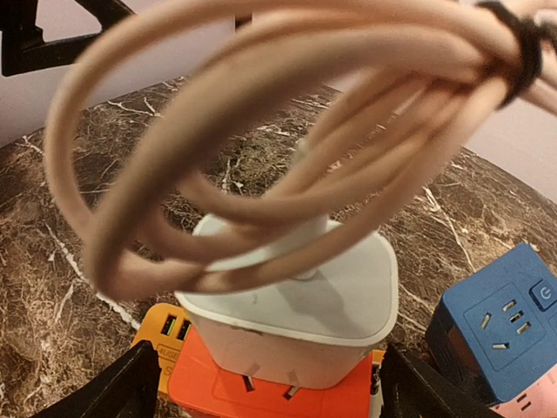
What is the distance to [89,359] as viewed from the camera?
14.9cm

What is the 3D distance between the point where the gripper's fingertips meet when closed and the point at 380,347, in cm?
11.5

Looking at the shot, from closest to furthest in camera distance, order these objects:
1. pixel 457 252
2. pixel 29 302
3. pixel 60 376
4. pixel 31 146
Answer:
pixel 60 376 < pixel 29 302 < pixel 457 252 < pixel 31 146

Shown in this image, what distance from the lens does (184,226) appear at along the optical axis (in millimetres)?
244

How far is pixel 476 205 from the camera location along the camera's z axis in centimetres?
29.7

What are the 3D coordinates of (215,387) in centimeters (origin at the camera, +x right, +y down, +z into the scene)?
(-1.6, 5.0, 7.4)

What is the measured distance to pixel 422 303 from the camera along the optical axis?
0.20 meters

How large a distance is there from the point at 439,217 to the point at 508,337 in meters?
0.21

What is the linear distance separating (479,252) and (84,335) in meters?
0.34

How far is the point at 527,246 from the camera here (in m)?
0.11

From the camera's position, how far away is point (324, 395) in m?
0.07

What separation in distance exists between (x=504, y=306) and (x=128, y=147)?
38.3 centimetres

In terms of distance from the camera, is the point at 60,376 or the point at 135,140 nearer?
the point at 60,376

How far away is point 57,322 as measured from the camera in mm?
163

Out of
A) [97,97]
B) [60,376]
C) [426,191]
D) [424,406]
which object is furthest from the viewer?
[97,97]

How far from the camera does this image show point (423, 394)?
0.06 metres

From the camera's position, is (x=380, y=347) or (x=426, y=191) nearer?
(x=380, y=347)

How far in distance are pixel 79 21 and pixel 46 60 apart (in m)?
0.45

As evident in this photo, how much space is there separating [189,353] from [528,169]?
549 millimetres

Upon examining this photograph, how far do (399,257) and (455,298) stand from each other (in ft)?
0.41

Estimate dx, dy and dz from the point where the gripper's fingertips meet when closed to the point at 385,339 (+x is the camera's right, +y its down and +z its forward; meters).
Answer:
(0.078, 0.035, 0.085)

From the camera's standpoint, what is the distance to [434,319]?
13.0 centimetres

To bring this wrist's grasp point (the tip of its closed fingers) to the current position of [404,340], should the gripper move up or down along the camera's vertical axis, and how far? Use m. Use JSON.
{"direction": "down", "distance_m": 0.037}

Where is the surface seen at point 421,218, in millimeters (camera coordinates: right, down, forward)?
(151, 8, 273)

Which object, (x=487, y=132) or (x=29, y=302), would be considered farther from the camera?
(x=487, y=132)

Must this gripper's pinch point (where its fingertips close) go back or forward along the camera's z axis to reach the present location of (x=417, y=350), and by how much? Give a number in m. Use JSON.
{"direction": "forward", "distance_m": 0.078}

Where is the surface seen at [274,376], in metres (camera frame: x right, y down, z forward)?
(0.001, 0.044, 0.071)
